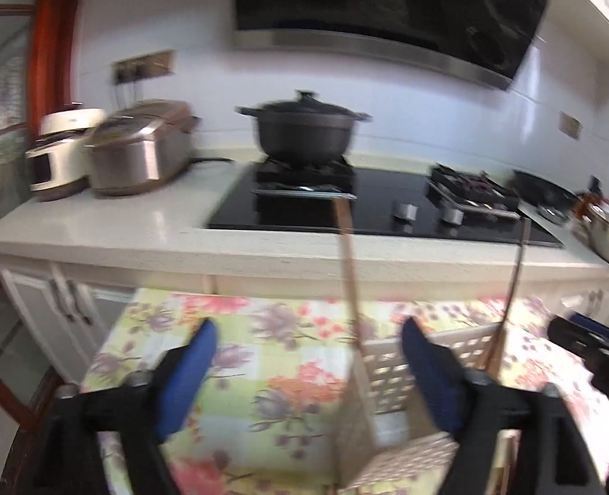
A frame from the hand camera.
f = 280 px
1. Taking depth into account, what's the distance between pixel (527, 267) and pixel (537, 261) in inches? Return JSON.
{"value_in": 1.6}
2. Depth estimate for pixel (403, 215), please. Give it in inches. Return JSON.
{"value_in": 19.0}
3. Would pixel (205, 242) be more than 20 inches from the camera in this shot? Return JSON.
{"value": false}
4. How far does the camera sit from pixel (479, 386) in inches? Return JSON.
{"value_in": 2.7}
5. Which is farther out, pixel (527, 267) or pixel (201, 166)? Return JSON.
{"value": "pixel (201, 166)"}
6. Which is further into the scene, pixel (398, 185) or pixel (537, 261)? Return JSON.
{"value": "pixel (398, 185)"}
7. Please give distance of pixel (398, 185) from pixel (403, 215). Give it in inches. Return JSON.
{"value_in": 10.0}
